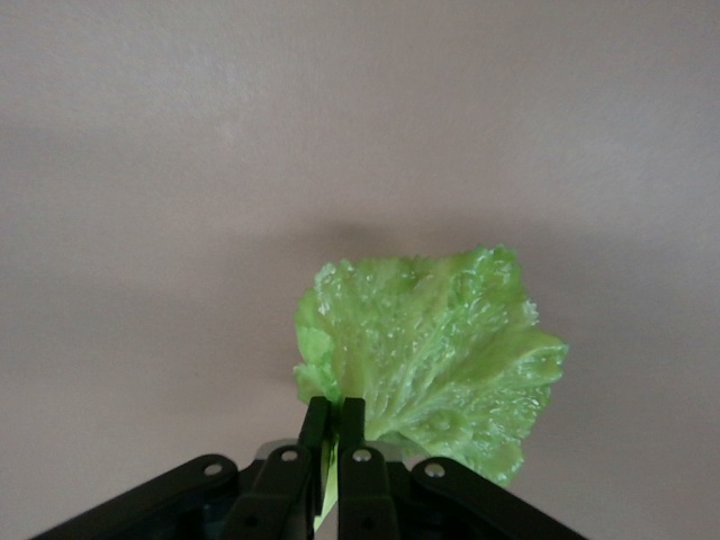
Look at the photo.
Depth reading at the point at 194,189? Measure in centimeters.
roughly 23.9 cm
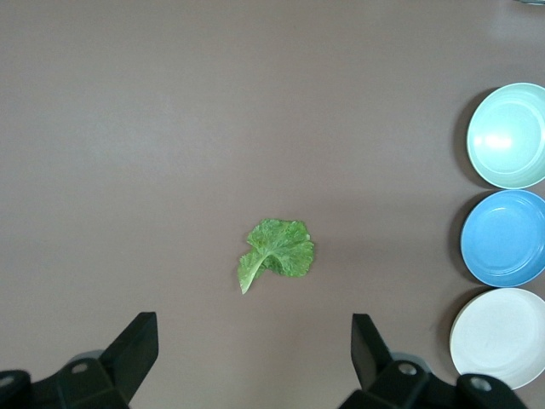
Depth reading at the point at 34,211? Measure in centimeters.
roughly 62.2 cm
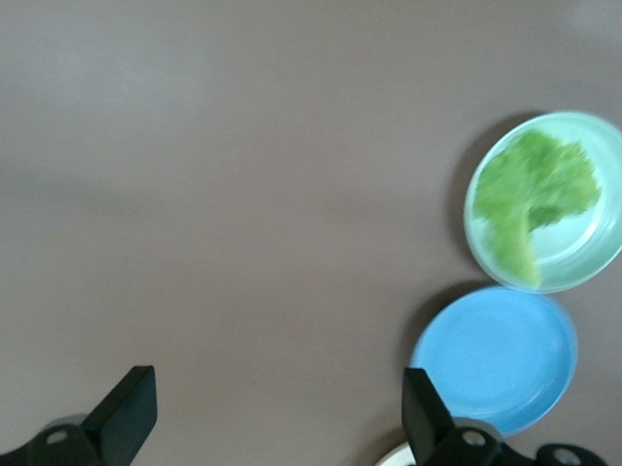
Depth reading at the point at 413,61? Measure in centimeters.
roughly 44.5 cm
